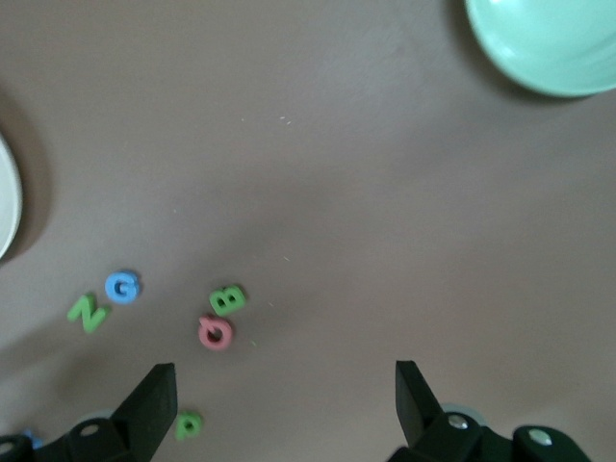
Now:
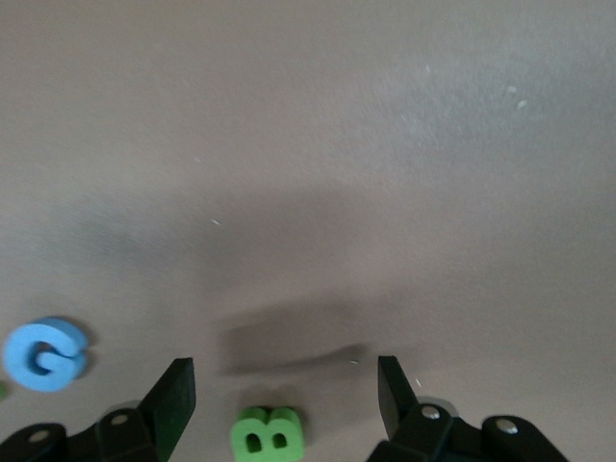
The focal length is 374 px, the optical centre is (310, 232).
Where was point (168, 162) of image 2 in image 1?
[146, 190]
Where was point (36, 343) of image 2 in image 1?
[117, 280]
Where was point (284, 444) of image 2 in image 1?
[233, 299]
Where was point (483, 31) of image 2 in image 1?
[261, 95]
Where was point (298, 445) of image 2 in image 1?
[241, 300]
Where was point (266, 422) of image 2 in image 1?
[223, 291]
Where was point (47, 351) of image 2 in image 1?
[123, 283]
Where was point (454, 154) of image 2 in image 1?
[267, 152]
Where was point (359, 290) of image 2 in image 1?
[246, 223]
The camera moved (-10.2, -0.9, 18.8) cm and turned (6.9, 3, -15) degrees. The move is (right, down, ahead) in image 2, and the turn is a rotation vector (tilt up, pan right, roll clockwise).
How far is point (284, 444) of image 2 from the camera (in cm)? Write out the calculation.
Same point in image 1: (233, 299)
Lens distortion: small
Corrected for the turn = (233, 299) rotated by (-6.9, -3, 15) degrees = (189, 321)
Shift in y = 321 - 444 = -123 px
Pixels from centre = 321 - 232 = 89 px
Depth = (focal length * move down - pixels from centre * move ahead) / shift = (374 * (-0.9) - 89 * 18.8) / (-123) = (-336.6 - 1673.2) / (-123) = -2009.8 / (-123) = 16.3 cm
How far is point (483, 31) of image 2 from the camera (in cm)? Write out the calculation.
Same point in image 1: (261, 95)
Lens distortion: small
Corrected for the turn = (261, 95) rotated by (-6.9, -3, 15) degrees = (274, 133)
Shift in x = 274 - 483 = -209 px
Pixels from centre = 274 - 310 = -36 px
Depth = (focal length * move right - pixels from centre * move ahead) / shift = (374 * (-10.2) - (-36) * 18.8) / (-209) = (-3814.8 - (-676.8)) / (-209) = -3138 / (-209) = 15.0 cm
